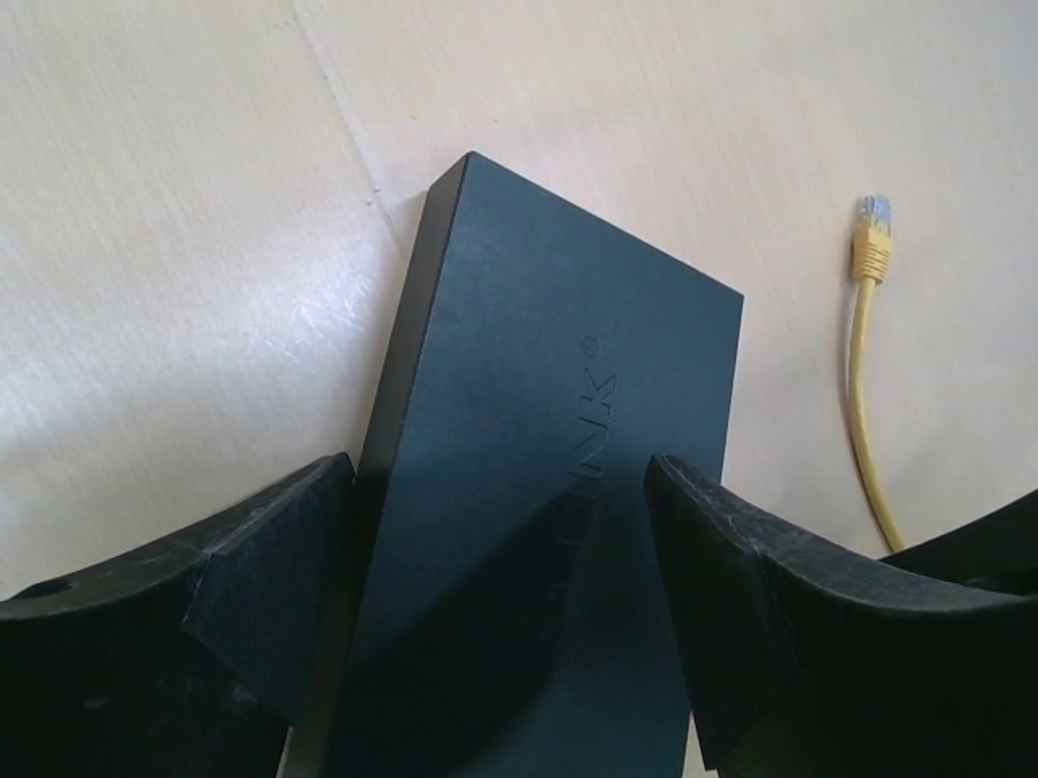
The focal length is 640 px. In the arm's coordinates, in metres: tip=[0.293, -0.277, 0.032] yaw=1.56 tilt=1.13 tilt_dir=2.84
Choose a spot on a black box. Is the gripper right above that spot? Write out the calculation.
Black box: at (552, 389)
Going straight down, the gripper lands at: (498, 467)
Error right in the image ≈ 0.010 m
Error up in the image ≈ 0.017 m
Image right, in the arm's axes = (cos(yaw), sin(yaw)) = (cos(1.56), sin(1.56)) = (0.011, 1.000)
Image up, in the arm's axes = (-sin(yaw), cos(yaw)) = (-1.000, 0.011)
Move = error right * image right + error up * image up = 0.010 * (0.011, 1.000) + 0.017 * (-1.000, 0.011) = (-0.017, 0.010) m
Goal = tip + move = (0.293, -0.277) + (-0.017, 0.010) = (0.276, -0.267) m
Length of the move = sqrt((-0.017)^2 + 0.010^2) = 0.01972 m
Lined up (within 0.02 m)? 0.01972 < 0.02, so yes
